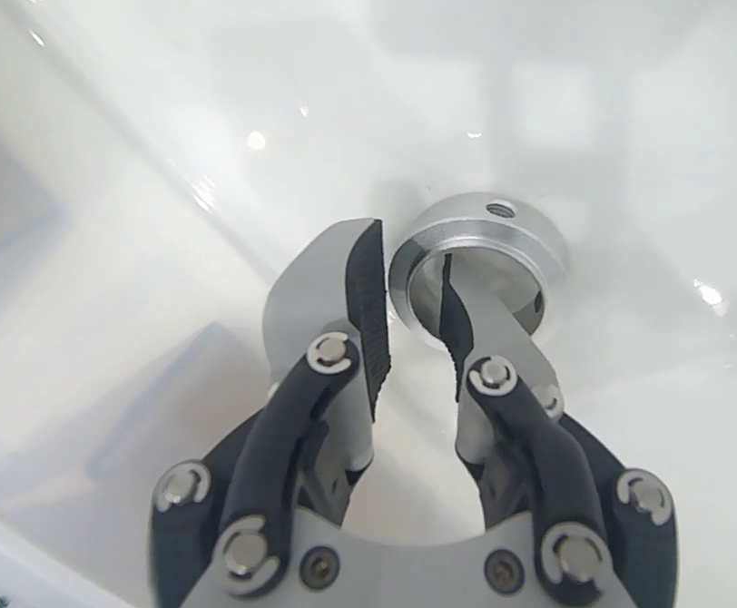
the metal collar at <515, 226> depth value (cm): 10.5
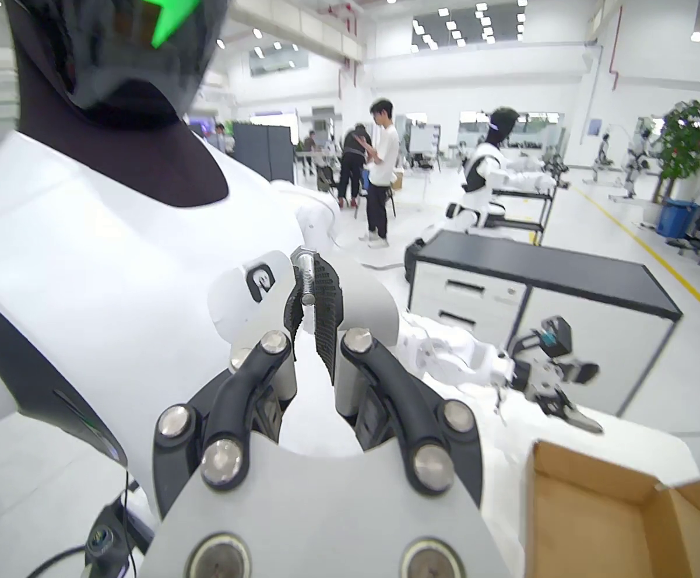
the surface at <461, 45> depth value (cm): 519.9
